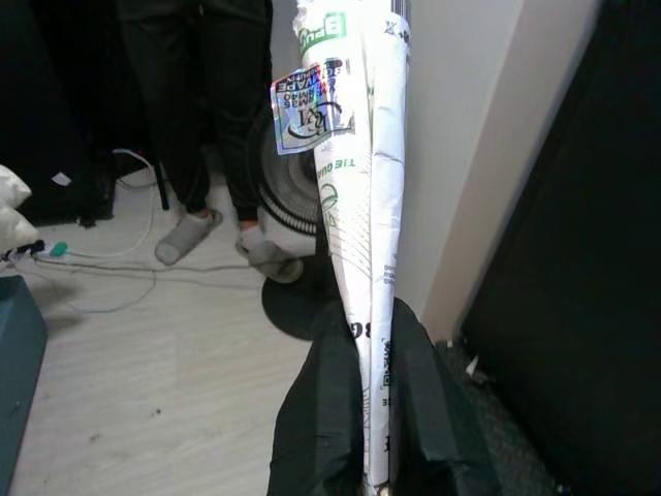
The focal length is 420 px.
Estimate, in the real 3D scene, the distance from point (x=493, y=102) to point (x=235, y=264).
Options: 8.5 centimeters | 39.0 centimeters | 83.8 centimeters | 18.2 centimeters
83.8 centimeters
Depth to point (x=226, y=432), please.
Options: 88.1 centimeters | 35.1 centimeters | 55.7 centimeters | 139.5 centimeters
88.1 centimeters
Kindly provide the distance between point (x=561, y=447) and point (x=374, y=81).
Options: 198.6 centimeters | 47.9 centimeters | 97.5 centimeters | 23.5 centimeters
97.5 centimeters
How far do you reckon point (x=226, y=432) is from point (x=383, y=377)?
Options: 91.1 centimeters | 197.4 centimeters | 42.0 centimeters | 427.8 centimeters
91.1 centimeters
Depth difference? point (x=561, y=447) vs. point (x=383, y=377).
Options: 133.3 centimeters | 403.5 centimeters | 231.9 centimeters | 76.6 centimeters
76.6 centimeters
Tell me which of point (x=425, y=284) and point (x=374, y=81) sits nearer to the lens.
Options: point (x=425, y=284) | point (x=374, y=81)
point (x=374, y=81)
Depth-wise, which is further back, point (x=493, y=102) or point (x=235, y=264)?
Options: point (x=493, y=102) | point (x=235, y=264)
point (x=235, y=264)
